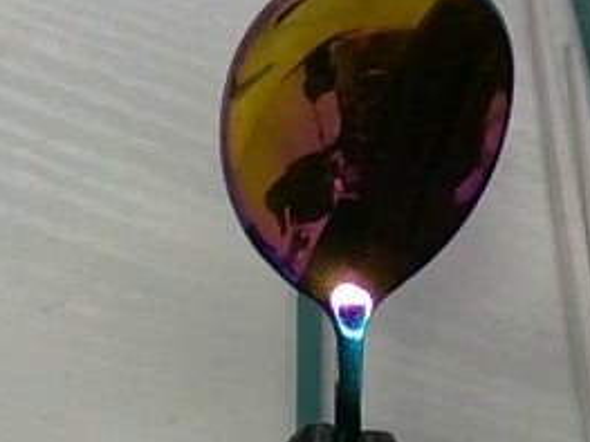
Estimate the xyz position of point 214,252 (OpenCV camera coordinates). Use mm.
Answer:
(-16, 7, 175)

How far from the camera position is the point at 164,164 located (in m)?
0.173

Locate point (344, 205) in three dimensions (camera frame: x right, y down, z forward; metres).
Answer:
(0.007, -0.002, 0.123)

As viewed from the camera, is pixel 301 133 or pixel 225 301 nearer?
pixel 301 133

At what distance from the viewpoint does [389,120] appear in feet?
0.388

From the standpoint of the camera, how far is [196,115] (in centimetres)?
17.1

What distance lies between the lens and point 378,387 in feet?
0.590

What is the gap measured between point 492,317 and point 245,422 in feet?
0.183

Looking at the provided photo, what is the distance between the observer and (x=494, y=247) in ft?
0.576

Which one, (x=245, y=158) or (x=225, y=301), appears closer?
(x=245, y=158)

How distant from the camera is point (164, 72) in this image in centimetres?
17.0

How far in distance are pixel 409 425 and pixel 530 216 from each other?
1.98 inches

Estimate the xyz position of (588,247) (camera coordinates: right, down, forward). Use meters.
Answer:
(0.060, 0.005, 0.176)

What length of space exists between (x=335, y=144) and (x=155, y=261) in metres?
0.067

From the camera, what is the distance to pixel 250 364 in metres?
0.179

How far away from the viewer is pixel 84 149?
0.172 m

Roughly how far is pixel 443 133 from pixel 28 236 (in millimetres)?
91

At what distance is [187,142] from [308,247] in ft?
0.179

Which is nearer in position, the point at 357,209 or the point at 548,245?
the point at 357,209

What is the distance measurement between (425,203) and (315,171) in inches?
0.63

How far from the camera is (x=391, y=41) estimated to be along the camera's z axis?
11.5cm
